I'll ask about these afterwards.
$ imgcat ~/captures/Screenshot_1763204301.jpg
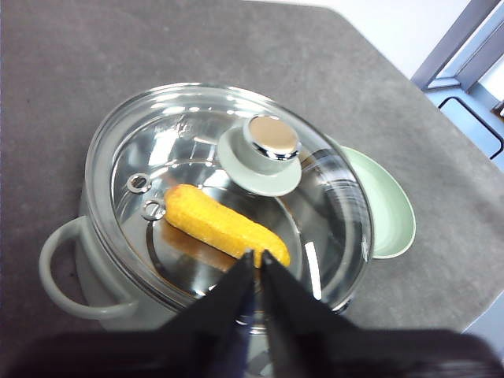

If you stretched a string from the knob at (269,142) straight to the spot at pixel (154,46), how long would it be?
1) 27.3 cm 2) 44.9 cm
2
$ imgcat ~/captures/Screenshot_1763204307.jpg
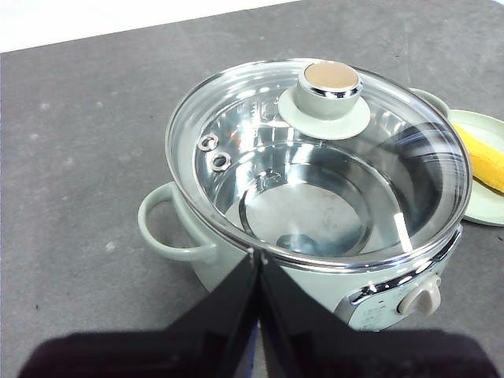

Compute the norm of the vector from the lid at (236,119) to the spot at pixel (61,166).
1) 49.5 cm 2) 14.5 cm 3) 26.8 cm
3
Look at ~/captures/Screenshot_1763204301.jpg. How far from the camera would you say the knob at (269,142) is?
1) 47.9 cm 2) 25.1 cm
2
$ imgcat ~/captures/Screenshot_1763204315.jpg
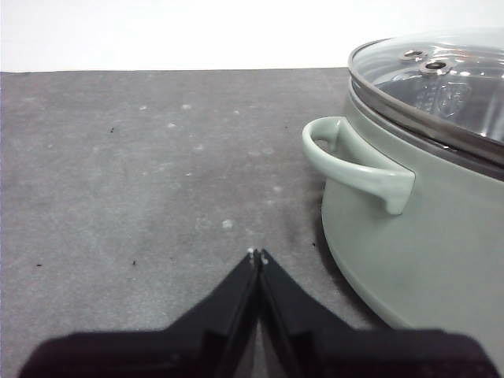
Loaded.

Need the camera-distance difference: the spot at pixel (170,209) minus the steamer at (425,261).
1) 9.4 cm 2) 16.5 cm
2
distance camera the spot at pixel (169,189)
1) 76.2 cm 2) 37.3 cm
2
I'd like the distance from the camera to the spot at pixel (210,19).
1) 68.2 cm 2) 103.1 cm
1
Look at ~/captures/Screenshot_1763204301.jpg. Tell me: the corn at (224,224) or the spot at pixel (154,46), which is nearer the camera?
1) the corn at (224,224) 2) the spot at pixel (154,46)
1
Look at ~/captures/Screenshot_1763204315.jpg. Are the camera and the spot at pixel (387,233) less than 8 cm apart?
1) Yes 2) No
2
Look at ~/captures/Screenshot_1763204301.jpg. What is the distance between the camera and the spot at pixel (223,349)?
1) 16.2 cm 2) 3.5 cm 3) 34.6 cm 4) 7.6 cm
4
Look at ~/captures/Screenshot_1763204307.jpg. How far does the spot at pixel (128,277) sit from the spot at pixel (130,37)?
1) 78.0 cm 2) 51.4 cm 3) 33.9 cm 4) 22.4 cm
2
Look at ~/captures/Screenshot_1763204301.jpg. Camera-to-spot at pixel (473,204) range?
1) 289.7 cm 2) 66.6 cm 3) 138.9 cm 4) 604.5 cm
2
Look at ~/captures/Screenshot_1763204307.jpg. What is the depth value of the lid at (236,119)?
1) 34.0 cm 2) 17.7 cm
1
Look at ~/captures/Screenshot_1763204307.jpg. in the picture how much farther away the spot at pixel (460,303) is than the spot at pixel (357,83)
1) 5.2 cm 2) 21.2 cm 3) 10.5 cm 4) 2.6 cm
3
